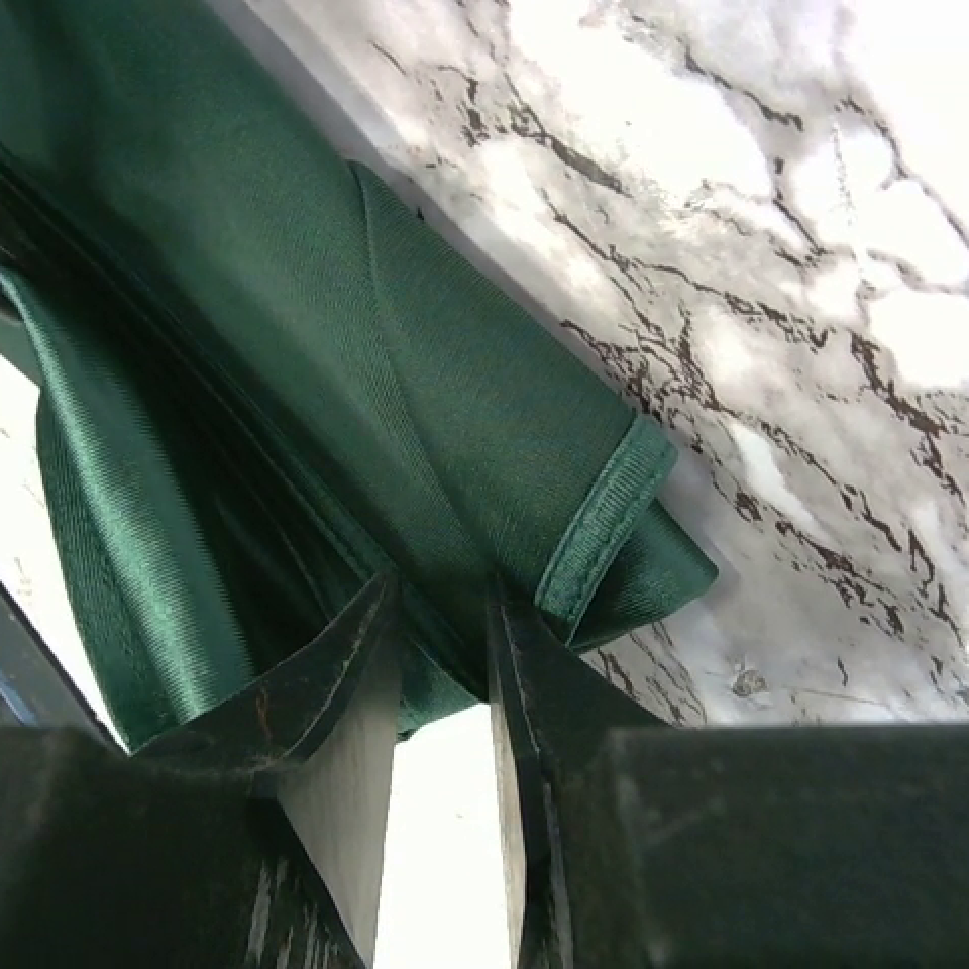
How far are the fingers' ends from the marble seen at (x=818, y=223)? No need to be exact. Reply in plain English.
Measured from the fingertips, the marble seen at (x=818, y=223) is 9 cm away.
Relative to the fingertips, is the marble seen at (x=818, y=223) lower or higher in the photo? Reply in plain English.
In the photo, the marble seen at (x=818, y=223) appears higher than the fingertips.
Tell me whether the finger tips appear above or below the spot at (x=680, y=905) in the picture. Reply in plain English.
In the picture, the finger tips are above the spot at (x=680, y=905).
